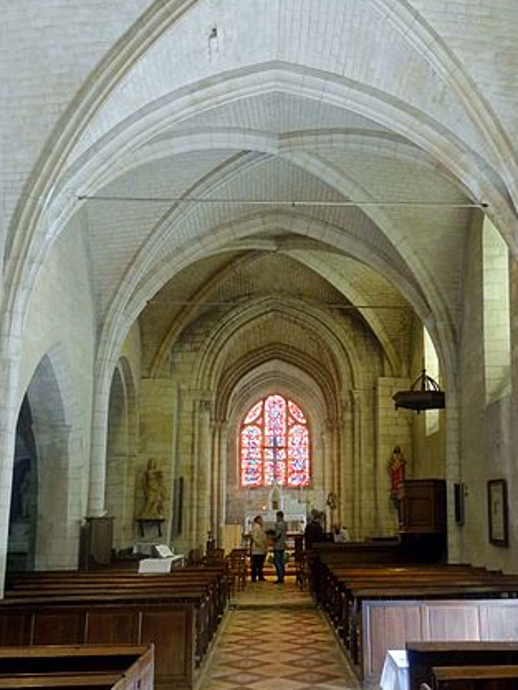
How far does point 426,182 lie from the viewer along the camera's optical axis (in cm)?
1252

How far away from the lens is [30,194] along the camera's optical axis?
933 cm

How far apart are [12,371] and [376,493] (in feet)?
40.6

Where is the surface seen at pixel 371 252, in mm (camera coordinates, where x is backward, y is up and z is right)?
(-14747, 1812, 2203)

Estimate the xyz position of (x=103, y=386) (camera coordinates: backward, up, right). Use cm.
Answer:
(-1439, -78, -291)

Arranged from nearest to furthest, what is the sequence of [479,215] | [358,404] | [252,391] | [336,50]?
[336,50]
[479,215]
[358,404]
[252,391]

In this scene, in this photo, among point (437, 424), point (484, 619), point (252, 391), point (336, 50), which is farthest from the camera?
point (252, 391)

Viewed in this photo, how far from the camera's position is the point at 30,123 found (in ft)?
29.9

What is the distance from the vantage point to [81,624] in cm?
740

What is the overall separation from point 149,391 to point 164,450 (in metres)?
1.56

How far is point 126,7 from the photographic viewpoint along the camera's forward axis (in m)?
8.21

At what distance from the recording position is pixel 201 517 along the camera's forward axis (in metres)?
20.3

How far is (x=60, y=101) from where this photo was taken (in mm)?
9004

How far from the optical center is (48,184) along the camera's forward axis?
9261 mm

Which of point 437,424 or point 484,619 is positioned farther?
point 437,424

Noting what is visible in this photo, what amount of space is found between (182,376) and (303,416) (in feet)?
44.0

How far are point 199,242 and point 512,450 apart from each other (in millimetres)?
7360

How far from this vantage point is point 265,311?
21.1 meters

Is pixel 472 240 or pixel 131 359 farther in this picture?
pixel 131 359

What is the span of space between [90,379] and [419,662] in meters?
10.3

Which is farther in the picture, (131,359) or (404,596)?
(131,359)

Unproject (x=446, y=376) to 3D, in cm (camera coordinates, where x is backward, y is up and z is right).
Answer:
(-1373, -57, 342)

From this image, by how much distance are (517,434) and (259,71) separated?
19.3 feet
